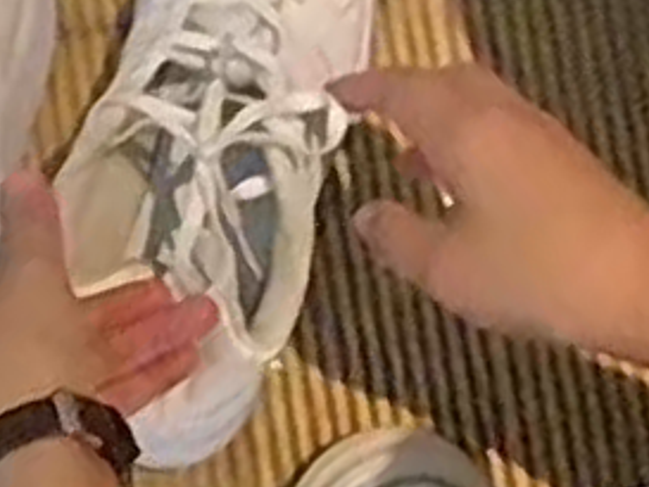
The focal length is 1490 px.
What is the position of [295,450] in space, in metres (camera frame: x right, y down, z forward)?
(-0.012, 0.087, 0.638)

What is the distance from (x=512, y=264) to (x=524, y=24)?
0.739 ft

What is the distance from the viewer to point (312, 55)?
0.576m

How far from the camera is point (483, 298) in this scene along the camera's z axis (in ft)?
1.523

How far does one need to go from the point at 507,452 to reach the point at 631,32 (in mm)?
193

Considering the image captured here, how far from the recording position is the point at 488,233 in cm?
46.5

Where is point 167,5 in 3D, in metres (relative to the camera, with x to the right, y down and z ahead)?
(-0.061, -0.093, 0.578)

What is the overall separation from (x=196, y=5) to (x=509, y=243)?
0.565 feet

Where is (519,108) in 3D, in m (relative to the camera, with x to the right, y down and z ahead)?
(0.065, -0.045, 0.497)

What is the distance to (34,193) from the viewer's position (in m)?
0.532

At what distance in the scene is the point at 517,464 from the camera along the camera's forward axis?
639mm

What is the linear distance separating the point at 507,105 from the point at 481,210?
48mm

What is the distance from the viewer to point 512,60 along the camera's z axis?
65.7cm

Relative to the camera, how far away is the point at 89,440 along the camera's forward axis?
0.461 metres

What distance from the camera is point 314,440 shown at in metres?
0.638

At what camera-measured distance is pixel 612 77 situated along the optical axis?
66.0cm
